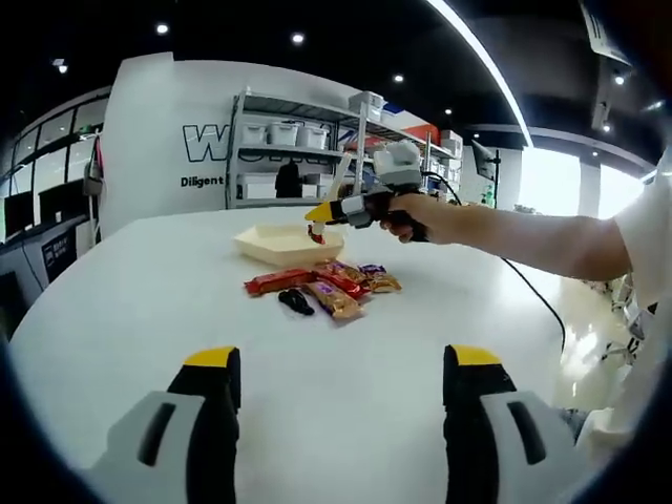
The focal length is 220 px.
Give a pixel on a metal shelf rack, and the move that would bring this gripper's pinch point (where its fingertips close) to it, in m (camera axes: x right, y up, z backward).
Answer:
(305, 147), offset (-0.357, 1.135, -1.973)

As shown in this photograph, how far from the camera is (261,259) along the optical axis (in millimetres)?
343

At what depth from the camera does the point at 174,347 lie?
140mm

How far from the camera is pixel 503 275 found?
369 millimetres

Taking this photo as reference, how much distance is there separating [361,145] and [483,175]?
1.404m

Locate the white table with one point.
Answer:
(126,305)

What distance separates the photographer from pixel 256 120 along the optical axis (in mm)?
2185

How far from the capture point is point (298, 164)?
2.661m

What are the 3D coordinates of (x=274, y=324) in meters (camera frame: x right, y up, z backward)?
(-0.063, -0.070, -0.200)

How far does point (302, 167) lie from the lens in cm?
269.7

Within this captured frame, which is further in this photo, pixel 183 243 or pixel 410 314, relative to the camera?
pixel 183 243

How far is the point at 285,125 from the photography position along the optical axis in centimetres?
193.3

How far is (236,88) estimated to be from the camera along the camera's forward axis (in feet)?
6.411

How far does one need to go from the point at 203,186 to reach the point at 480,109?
16.676 feet

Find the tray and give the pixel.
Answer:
[275, 245]

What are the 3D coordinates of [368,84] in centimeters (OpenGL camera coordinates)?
(45.3, 269.0, -279.1)

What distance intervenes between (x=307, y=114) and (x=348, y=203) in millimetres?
2754

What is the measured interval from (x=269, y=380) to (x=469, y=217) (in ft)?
0.951

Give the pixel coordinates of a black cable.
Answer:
(554, 313)

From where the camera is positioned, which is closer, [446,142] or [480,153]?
[480,153]

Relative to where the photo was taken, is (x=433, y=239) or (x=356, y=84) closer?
(x=433, y=239)
